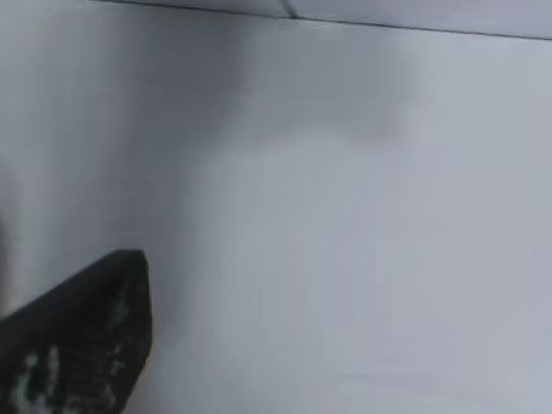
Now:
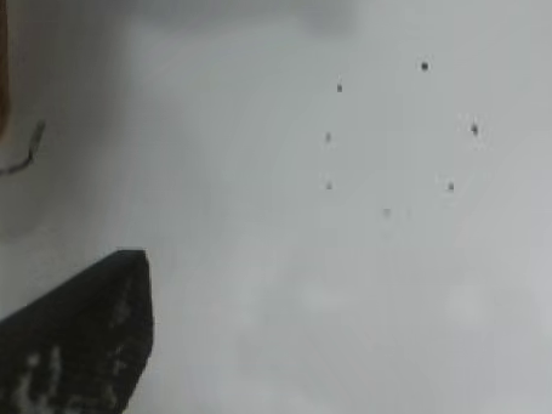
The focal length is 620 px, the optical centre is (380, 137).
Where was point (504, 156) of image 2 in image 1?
out of view
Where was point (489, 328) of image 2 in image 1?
out of view
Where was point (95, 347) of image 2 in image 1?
on the gripper
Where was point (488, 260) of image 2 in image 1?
out of view
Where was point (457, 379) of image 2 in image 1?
out of view
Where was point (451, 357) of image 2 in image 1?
out of view
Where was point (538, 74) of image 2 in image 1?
out of view
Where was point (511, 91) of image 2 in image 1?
out of view
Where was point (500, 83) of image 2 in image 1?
out of view
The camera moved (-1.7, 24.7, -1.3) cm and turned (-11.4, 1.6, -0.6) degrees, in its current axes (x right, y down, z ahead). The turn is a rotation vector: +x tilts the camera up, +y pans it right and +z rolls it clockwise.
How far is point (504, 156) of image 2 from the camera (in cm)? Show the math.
In image 1: out of view, so can't triangulate
Estimated depth ≈ 31.4 cm
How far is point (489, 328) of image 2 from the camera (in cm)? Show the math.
In image 1: out of view, so can't triangulate
Estimated depth ≈ 32.6 cm
